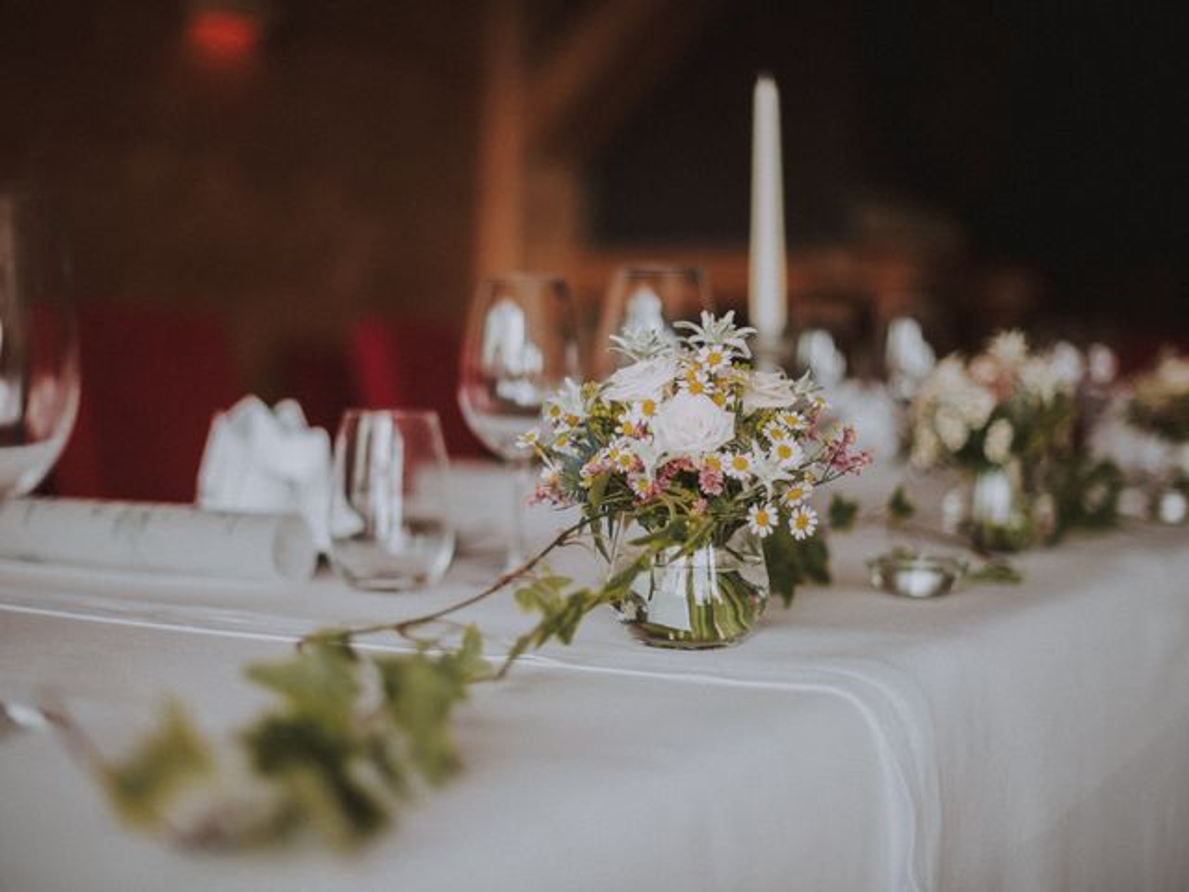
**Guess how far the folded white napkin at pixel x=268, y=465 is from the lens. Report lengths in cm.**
164.3 cm

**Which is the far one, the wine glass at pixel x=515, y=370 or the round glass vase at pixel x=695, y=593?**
the wine glass

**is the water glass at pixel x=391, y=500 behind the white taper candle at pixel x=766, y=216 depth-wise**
no

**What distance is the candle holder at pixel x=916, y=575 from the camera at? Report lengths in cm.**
146.3 cm

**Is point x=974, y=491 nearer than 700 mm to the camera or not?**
no

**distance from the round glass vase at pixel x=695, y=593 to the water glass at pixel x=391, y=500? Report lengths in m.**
0.236 m

